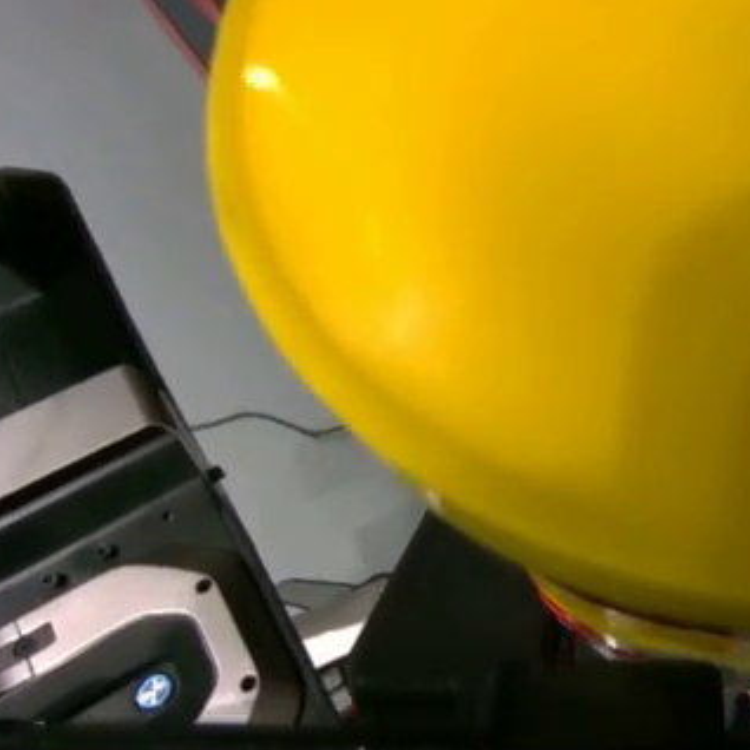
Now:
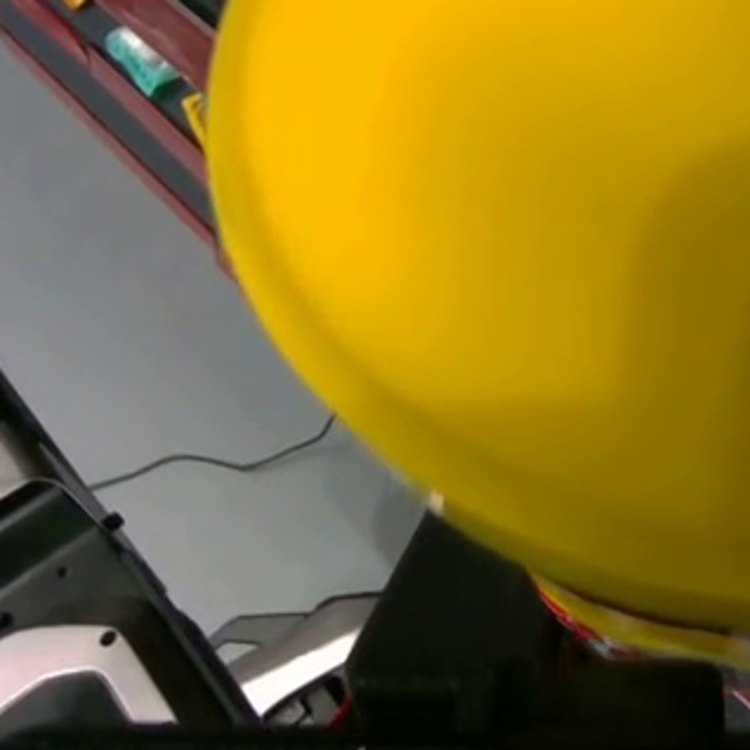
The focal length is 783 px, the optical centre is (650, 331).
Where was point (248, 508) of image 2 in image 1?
[311, 473]
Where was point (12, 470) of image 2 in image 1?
[135, 412]
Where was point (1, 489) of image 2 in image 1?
[123, 429]
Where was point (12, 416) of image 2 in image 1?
[139, 361]
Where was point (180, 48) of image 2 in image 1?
hidden
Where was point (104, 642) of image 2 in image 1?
[200, 589]
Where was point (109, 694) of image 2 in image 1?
[199, 640]
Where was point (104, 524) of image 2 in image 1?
[208, 476]
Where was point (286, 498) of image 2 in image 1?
[348, 469]
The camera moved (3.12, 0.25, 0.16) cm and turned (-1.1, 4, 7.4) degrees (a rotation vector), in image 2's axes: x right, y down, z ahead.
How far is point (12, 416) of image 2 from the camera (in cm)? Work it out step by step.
Same point in image 1: (139, 361)
Lens distortion: small
With the camera's turn undone = (139, 361) rotated by (1.1, -4, -7.4) degrees = (66, 419)
Disparity in x = 66 - 12 = 54 px
Pixels from centre = 66 - 650 = -584 px
Depth = (focal length * move right - pixels from centre * move ahead) / disparity = (783 * 3.12 - (-584) * 0.16) / 54 = (2442.96 - (-93.44)) / 54 = 2536.4 / 54 = 47.0 cm
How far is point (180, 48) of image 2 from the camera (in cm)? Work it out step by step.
Same point in image 1: hidden, so can't triangulate
Estimated depth: about 42.9 cm
